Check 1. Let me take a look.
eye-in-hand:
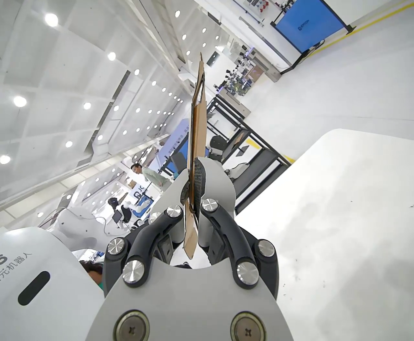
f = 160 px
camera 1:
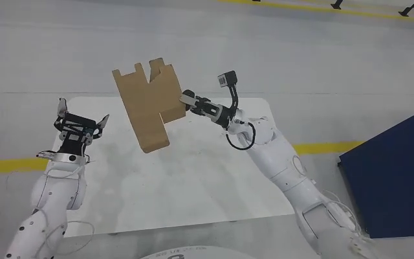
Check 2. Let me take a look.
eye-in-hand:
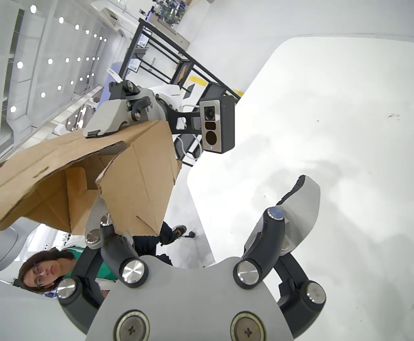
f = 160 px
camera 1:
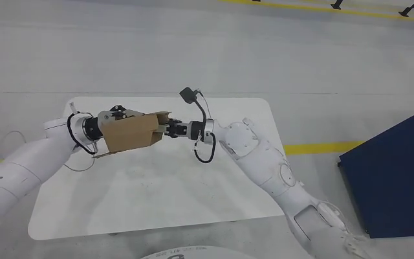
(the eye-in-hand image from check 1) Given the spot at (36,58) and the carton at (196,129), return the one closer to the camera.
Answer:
The carton at (196,129)
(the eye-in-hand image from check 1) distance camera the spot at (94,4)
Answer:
8.6 feet
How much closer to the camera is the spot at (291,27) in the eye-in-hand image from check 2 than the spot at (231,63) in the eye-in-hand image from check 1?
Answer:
13.3 feet
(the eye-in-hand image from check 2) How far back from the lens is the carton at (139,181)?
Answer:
0.4 feet
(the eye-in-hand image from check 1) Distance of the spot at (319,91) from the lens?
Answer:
6.9 feet
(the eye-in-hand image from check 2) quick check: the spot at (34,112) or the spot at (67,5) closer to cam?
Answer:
The spot at (67,5)
